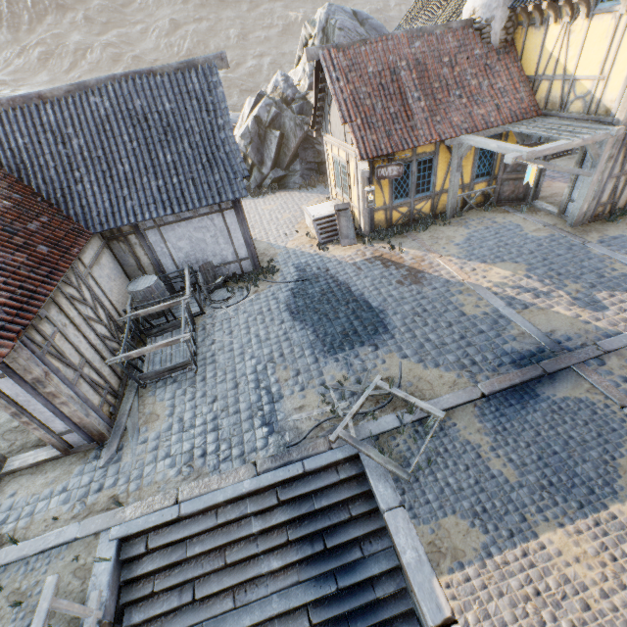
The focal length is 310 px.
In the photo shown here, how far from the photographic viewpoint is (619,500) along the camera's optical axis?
4664 mm

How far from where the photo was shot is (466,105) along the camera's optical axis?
1048cm

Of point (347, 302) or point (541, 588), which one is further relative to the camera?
point (347, 302)

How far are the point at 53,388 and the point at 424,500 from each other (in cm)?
672

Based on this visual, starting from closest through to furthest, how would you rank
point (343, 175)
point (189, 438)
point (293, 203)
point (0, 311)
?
1. point (0, 311)
2. point (189, 438)
3. point (343, 175)
4. point (293, 203)

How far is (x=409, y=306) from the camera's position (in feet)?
28.5

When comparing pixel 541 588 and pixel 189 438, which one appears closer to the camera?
pixel 541 588

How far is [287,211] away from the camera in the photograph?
15.5 m

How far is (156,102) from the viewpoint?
8.63 m

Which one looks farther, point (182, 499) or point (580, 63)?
point (580, 63)

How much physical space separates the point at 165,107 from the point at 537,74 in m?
11.8

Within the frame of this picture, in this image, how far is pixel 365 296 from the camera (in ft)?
30.5

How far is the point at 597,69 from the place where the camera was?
8.74m

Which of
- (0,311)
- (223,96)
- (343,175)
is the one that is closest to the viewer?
(0,311)

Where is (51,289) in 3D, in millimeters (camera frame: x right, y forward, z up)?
(-5114, 6117, 468)

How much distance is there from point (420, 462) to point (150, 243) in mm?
9444

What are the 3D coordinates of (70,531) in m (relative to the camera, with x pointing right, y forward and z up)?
(-4.22, 5.43, -3.78)

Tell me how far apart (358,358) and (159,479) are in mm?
4778

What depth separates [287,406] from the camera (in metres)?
6.79

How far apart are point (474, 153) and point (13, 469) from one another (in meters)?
15.7

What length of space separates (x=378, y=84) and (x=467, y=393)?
9.84 metres

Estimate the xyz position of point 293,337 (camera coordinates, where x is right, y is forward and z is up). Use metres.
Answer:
(-0.54, 8.42, -0.64)

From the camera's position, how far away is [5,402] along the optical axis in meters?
5.48
